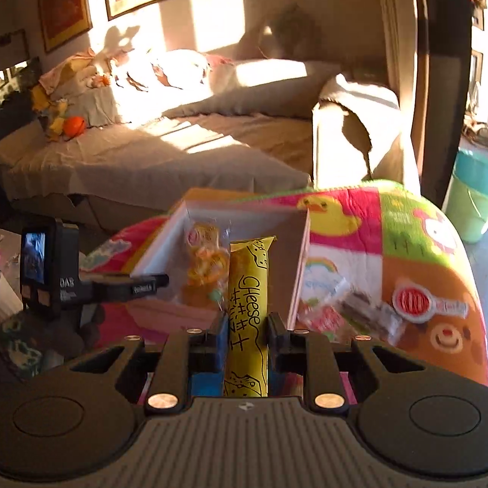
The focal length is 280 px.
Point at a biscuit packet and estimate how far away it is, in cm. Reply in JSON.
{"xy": [245, 374], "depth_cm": 11.2}
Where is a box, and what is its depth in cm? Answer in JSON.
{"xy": [247, 222], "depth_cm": 42.6}
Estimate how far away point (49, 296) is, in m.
0.197
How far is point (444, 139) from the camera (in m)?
0.949
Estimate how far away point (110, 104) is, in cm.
152.3
